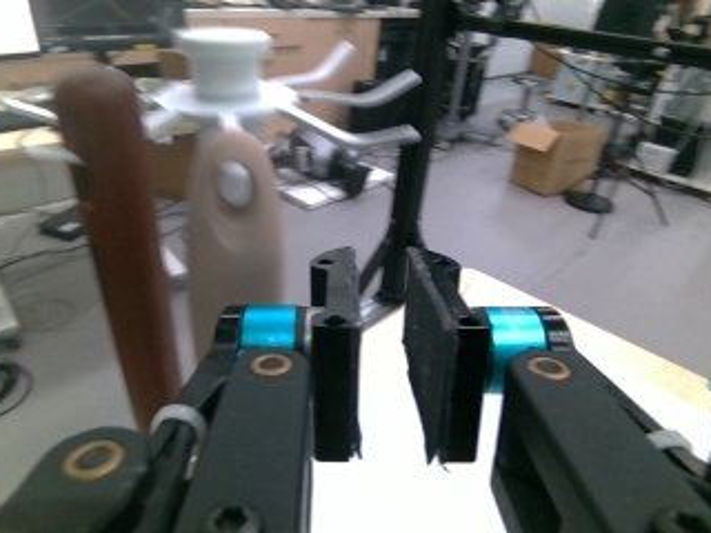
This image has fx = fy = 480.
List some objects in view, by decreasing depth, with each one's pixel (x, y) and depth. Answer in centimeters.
1. black tripod stand: [616, 156], 313.7 cm
2. cardboard box: [554, 158], 275.4 cm
3. cardboard box: [172, 163], 238.1 cm

